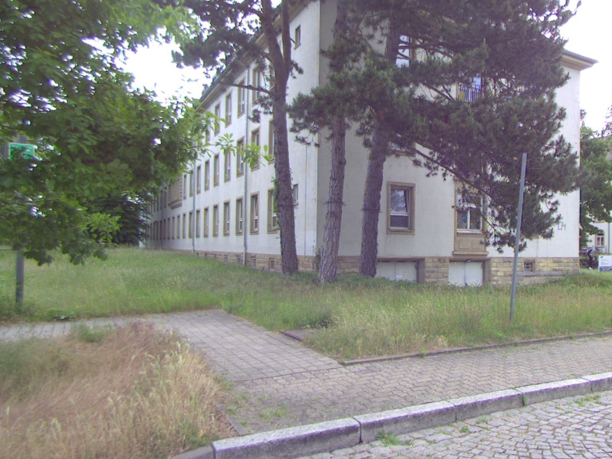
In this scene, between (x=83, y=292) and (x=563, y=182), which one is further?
(x=563, y=182)

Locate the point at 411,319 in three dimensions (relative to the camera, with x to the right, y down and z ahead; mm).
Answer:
(1640, 1341, 7487)

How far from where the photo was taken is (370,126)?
426 inches

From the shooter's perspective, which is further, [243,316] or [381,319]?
[243,316]

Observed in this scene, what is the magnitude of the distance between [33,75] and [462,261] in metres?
22.1

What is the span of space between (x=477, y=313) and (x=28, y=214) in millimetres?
6187

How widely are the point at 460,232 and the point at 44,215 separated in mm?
20554

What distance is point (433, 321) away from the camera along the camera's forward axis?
7.31 m

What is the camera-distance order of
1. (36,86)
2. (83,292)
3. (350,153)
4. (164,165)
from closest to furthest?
(36,86) → (164,165) → (83,292) → (350,153)

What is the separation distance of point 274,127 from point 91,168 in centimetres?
1196

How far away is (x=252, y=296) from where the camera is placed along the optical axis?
11.0 metres

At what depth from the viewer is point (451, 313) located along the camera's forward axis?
7505mm

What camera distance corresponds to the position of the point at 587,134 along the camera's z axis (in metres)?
39.2

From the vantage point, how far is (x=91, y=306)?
1044 cm

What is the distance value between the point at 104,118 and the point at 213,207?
31635 millimetres

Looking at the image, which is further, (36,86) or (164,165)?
(164,165)

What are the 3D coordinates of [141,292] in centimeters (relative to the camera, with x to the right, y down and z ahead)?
(-376, 140, 1204)

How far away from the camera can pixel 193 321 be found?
9.16 m

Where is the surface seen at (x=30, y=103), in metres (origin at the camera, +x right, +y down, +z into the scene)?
(-2.72, -1.20, 5.35)

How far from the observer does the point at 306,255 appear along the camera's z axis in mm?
20900

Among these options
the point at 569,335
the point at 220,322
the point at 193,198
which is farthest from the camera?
the point at 193,198

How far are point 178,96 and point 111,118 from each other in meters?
0.84

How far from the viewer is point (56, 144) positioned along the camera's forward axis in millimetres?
4904
